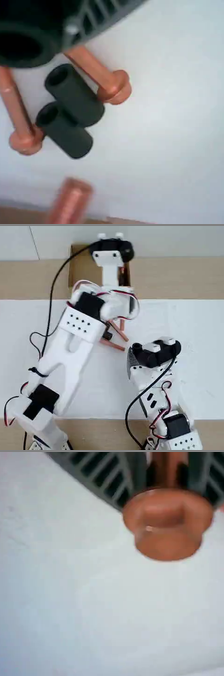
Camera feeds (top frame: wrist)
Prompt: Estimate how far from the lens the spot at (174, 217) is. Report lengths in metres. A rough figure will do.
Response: Roughly 0.19 m from the viewpoint.

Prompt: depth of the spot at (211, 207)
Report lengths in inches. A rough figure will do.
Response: It's about 7 in away.

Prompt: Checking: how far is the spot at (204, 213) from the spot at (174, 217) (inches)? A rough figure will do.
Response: They're about 1 in apart.

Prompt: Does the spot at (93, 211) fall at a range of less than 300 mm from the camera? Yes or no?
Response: yes

